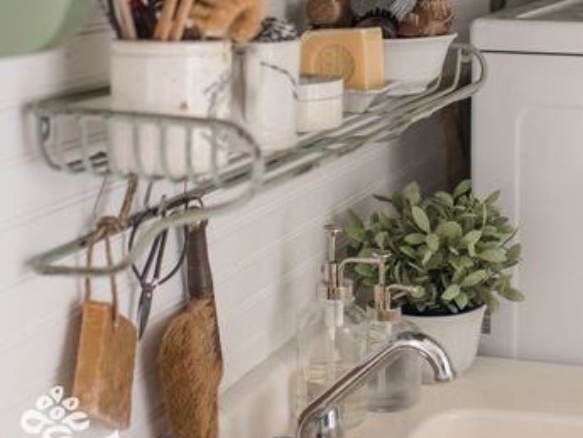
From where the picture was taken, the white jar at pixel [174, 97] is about 165 centimetres away.
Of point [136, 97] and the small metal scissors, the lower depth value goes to point [136, 97].
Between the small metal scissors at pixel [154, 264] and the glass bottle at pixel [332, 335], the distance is 34 centimetres.
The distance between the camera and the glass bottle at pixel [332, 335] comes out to 220 centimetres.
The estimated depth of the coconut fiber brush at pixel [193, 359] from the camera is 195 centimetres.
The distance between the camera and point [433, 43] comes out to 218 centimetres.
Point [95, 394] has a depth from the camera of 180 centimetres.
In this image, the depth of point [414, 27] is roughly 217 centimetres.
